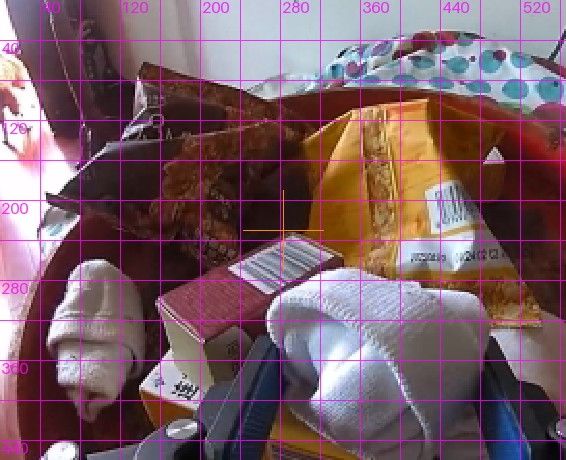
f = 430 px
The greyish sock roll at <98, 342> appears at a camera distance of 17 cm.
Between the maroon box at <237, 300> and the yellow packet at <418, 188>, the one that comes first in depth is the maroon box.
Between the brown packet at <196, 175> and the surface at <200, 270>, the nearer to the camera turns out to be the brown packet at <196, 175>.
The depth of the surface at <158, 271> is 24 cm.
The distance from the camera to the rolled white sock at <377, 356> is 9 cm.
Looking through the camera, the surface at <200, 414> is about 9 cm away.
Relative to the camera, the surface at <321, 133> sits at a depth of 22 cm.
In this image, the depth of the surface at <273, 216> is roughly 22 cm.
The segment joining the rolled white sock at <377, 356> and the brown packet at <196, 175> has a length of 13 cm.
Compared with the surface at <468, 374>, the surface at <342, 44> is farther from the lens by 53 cm.
